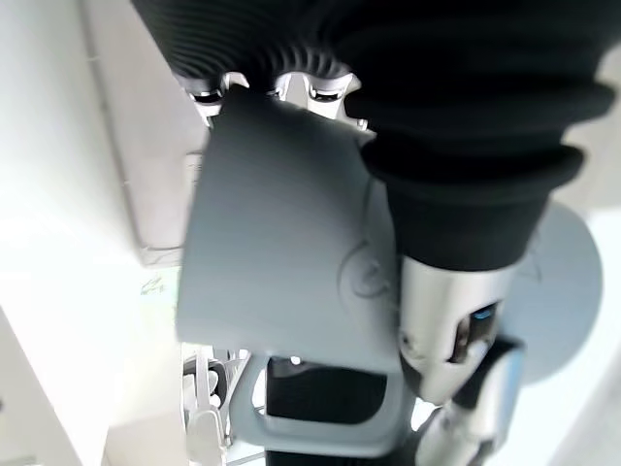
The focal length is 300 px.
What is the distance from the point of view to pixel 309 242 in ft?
0.262

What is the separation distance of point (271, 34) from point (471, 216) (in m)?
0.058

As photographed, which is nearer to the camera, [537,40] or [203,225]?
[537,40]

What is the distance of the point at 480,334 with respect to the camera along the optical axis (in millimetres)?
74

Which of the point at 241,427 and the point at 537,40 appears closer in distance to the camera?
the point at 537,40

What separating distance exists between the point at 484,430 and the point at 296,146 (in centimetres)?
9.6

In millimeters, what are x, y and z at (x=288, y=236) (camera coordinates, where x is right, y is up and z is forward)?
(-8, 3, 79)

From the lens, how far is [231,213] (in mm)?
78

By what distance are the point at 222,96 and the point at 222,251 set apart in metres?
0.045

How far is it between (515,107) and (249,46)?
59 mm

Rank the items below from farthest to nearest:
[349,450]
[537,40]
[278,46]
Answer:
1. [349,450]
2. [278,46]
3. [537,40]

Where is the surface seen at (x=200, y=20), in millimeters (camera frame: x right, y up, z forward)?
(-25, 49, 65)

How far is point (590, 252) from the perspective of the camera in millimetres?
94

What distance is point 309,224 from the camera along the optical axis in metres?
0.080

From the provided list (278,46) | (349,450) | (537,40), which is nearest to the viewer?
(537,40)

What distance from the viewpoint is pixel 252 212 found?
7.9 cm

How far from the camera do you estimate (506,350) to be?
8.2cm

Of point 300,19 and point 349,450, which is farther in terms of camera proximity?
point 349,450

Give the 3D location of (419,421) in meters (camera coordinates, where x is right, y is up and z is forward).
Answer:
(0.035, -0.059, 0.104)

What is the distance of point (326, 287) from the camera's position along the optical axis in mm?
82

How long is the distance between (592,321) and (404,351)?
63 millimetres

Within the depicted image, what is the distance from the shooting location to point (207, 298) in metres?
0.082

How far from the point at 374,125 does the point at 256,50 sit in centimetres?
3.7
